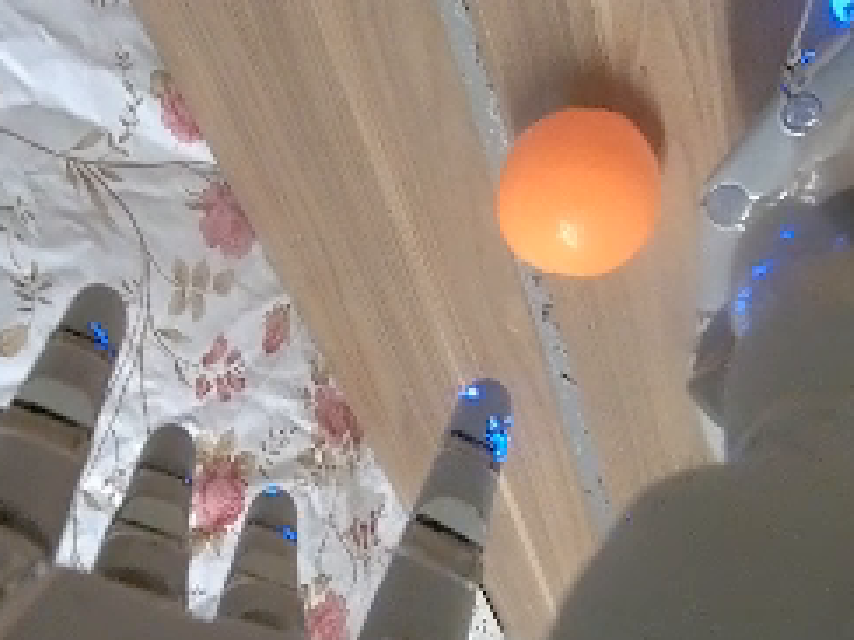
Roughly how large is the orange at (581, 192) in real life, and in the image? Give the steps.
Physical size ≈ 6.9 cm
Endpoints: (498, 192), (656, 192)
Apparent size = 656 - 498 = 158 px
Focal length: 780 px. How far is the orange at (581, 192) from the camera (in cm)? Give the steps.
Distance = focal length × physical size / apparent size = 780 × 6.9 / 158 = 34.1 cm
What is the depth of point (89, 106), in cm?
53.3
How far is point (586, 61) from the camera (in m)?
0.364
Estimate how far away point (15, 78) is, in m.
0.496
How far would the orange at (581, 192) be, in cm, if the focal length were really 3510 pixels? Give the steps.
Distance = focal length × physical size / apparent size = 3510 × 6.9 / 158 = 153.3 cm
